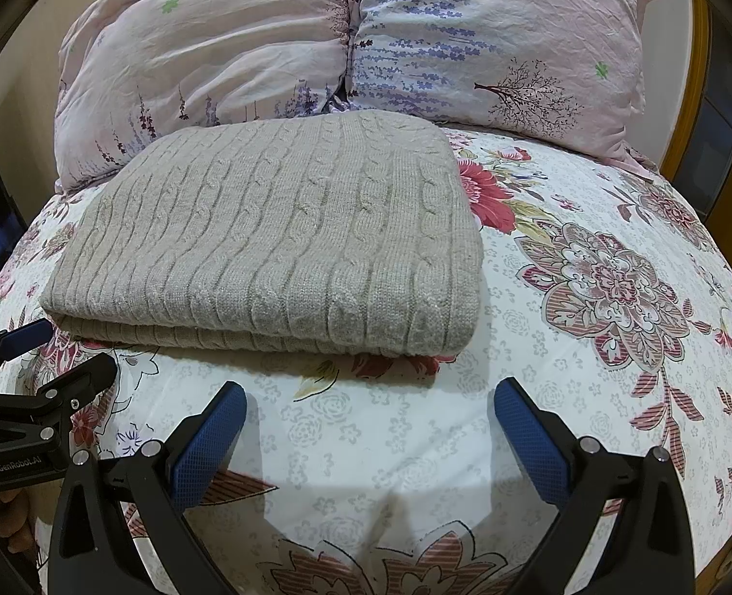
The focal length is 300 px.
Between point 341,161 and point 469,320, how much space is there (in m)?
0.104

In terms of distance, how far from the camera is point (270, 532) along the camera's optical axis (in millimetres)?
80

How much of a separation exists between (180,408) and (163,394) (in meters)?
0.014

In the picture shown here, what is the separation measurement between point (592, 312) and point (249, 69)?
37.7cm

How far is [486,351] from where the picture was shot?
0.124m

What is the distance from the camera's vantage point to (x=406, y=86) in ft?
0.895

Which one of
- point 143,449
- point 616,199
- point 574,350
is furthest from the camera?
point 616,199

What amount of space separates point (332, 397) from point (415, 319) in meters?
0.047

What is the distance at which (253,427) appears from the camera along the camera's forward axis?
0.106 metres

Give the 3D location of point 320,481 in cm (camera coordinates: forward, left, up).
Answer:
(9.3, 1.7, -6.6)

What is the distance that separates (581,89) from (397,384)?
0.392 m

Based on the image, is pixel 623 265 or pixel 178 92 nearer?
pixel 623 265

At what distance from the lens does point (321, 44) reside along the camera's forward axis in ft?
0.818

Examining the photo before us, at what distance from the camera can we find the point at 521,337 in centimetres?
12.8

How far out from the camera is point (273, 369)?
0.121 meters

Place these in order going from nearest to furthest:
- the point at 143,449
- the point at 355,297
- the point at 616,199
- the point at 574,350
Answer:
the point at 143,449, the point at 355,297, the point at 574,350, the point at 616,199

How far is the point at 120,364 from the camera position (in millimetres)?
120

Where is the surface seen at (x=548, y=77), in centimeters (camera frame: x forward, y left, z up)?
(22.9, -21.0, 25.7)

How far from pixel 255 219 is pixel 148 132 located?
31.6cm

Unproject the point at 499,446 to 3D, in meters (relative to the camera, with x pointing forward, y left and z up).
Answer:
(0.098, -0.052, -0.058)

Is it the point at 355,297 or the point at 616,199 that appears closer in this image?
the point at 355,297

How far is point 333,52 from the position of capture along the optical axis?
261 millimetres

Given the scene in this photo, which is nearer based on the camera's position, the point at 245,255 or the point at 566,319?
the point at 245,255
